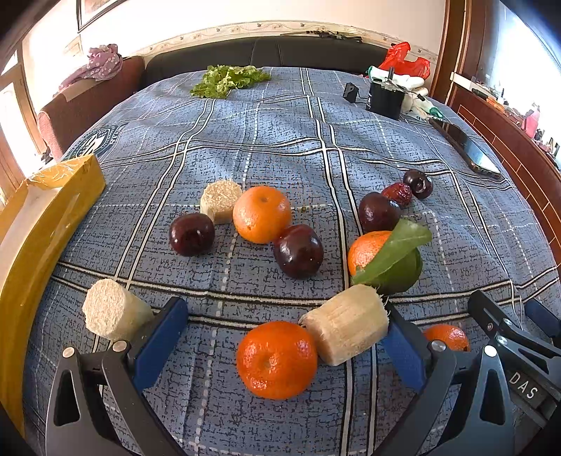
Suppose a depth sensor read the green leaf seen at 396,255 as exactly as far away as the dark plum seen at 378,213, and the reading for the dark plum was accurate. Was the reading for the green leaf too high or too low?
too high

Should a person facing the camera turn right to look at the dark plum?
no

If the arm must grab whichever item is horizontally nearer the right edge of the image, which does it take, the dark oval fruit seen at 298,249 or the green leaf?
the green leaf

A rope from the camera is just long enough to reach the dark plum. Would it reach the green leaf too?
yes

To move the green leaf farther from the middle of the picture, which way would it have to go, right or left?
right

